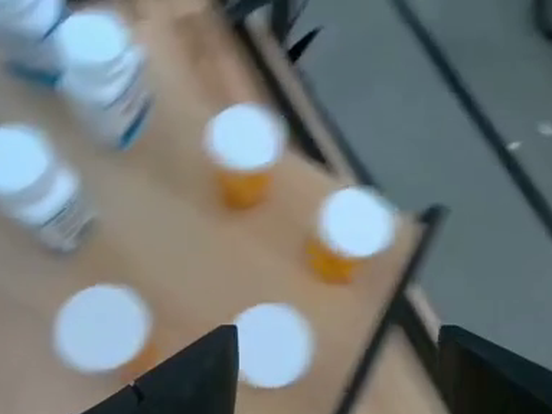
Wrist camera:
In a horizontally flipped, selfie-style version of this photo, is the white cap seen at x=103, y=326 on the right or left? Right
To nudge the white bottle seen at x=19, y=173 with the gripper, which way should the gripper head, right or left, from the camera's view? Left
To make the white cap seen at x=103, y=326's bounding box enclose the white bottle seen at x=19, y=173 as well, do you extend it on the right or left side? Left
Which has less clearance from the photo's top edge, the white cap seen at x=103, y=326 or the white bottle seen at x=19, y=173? The white bottle
